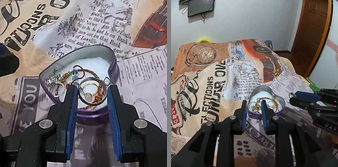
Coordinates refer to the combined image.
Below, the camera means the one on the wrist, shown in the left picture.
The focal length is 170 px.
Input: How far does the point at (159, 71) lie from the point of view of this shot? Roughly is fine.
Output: 22 cm
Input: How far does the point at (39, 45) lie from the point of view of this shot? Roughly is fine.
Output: 26 cm
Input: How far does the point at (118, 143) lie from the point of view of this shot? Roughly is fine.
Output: 8 cm
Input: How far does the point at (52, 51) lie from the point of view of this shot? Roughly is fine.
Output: 27 cm
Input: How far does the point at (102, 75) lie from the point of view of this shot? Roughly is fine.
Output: 21 cm
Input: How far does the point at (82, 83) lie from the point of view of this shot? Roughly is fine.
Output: 21 cm
